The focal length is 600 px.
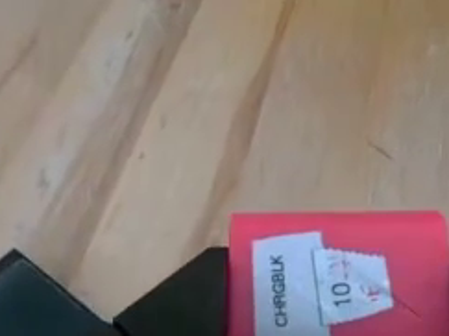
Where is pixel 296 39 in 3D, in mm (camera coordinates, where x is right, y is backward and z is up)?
(36, -291, 63)

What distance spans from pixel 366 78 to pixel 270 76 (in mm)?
45

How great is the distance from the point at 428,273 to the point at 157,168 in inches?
6.55

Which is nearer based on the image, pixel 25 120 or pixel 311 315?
pixel 311 315

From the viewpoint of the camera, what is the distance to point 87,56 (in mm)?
288

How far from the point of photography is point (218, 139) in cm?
25.6

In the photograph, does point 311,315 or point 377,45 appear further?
point 377,45

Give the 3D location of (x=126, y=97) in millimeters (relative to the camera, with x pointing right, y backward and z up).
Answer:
(-43, -272, 32)

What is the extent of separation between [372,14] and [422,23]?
0.084 ft

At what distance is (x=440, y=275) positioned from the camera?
93 millimetres

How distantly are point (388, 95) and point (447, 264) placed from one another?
0.184 m

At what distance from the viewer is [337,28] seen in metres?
0.295

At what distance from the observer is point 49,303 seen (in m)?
0.197

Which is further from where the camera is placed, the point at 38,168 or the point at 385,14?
the point at 385,14

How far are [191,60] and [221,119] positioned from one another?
4.0 centimetres

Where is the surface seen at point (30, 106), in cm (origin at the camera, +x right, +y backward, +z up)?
(-8.4, -27.0, 2.7)

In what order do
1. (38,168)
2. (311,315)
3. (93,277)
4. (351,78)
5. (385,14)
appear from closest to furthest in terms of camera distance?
1. (311,315)
2. (93,277)
3. (38,168)
4. (351,78)
5. (385,14)

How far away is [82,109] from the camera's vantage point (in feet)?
0.879

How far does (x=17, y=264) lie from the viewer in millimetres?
206

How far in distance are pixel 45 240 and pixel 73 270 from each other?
1.7cm

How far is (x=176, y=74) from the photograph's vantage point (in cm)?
27.9

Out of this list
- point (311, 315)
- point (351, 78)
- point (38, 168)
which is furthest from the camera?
point (351, 78)

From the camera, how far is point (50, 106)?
0.270 meters
